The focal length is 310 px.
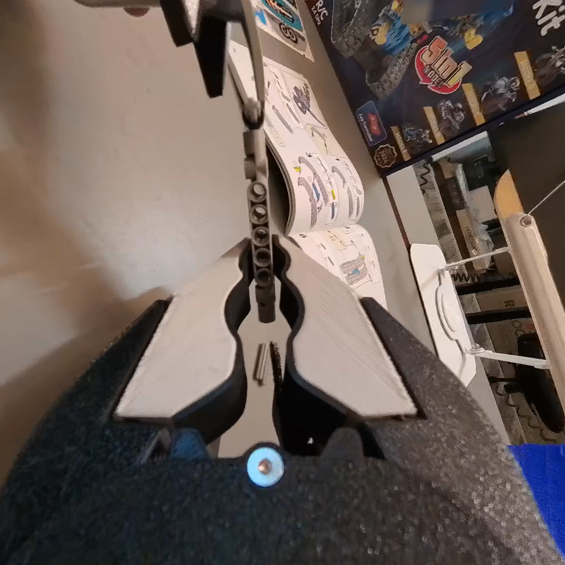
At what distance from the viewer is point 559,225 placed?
13.76 inches

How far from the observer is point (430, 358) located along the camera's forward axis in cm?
7.8

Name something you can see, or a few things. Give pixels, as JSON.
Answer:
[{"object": "kit box", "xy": [457, 24]}]

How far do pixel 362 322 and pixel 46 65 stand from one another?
0.193 m

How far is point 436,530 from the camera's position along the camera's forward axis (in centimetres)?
4.7

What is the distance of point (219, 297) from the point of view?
95 millimetres

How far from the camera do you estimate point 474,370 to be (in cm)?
53.2

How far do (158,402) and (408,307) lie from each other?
1.287 feet

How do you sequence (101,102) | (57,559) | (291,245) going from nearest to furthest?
(57,559) < (291,245) < (101,102)

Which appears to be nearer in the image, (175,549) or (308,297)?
(175,549)

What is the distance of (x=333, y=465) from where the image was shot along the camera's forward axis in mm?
53

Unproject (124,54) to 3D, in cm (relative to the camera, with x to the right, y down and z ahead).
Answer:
(-9.7, -14.1, 17.8)

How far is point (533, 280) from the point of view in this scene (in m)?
0.350

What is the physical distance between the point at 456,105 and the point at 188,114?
0.317 metres

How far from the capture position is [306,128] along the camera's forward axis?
29.9 centimetres

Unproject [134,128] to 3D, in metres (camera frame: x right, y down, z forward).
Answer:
(-0.087, -0.091, 0.172)

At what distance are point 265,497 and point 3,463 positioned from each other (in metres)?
0.115
